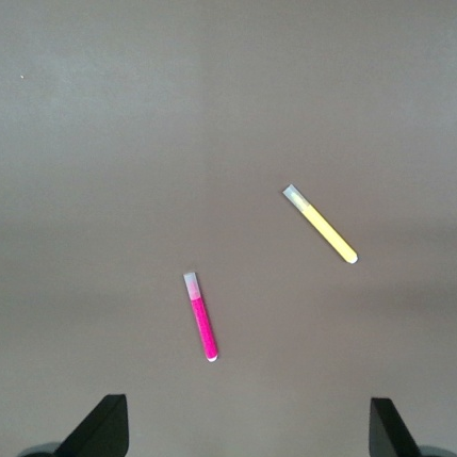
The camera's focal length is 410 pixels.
Is the list [the yellow pen at (294, 196), the magenta pen at (190, 277)] already sorted by image x from largest to smallest, with x growing rightward? Yes.
Is the list [the magenta pen at (190, 277), the yellow pen at (294, 196)] already sorted by image x from smallest to largest, with x growing rightward? Yes.
